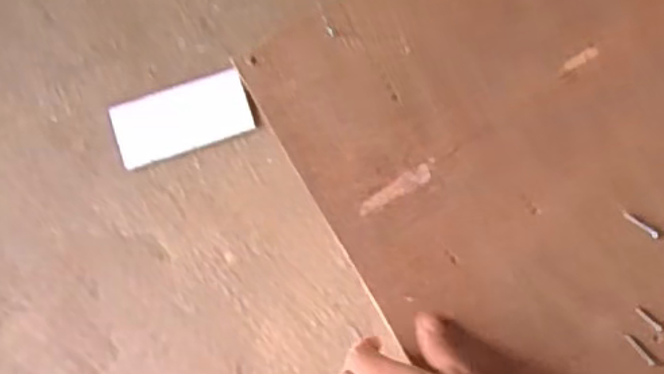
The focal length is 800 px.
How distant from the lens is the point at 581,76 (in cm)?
66.6

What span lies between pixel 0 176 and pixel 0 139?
0.059 metres

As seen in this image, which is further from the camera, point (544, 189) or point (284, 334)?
point (284, 334)

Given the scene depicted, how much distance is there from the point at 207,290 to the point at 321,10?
710 mm

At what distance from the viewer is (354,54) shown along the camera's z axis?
67.7cm

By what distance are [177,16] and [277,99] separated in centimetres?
71.1

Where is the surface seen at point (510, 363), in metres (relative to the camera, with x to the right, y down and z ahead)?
(0.152, 0.149, 0.663)

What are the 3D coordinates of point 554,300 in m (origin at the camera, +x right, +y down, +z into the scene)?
(0.188, 0.095, 0.658)

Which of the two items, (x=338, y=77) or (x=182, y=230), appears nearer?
(x=338, y=77)

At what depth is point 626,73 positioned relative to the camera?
660 millimetres

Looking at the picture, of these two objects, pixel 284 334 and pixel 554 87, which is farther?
pixel 284 334

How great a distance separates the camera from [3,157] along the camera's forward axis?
1320 mm

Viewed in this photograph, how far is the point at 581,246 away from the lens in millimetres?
658

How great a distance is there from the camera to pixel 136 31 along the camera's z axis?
4.378ft

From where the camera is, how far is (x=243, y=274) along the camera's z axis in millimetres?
1284

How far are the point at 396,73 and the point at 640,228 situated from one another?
0.809 ft

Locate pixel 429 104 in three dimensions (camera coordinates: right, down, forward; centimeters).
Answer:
(8.5, -7.1, 67.7)

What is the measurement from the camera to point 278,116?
2.235ft

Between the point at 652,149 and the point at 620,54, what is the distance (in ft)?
0.280

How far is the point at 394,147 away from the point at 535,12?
16.9 centimetres

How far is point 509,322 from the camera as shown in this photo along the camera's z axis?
66.2 centimetres
